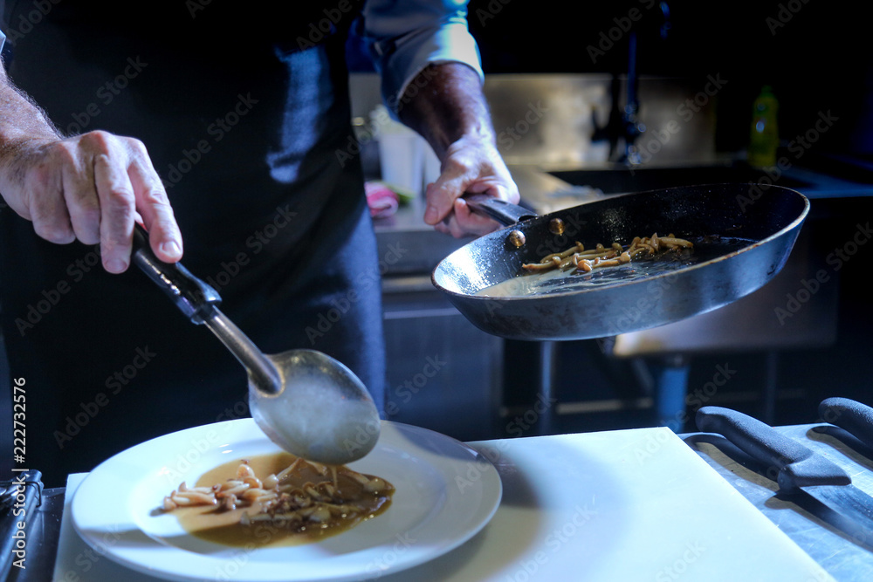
The spot at pixel (383, 470) or the spot at pixel (316, 220): which one is farther away from the camera? Answer: The spot at pixel (316, 220)
Work out how far the ladle at (279, 380) is from the spot at pixel (87, 160). Answer in mm. Answer: 200 mm
So how far away from us is the ladle in this picture? Answer in mm. Answer: 860 mm
What is the depth value of the spot at pixel (87, 160)? Answer in mm. Answer: 859 mm
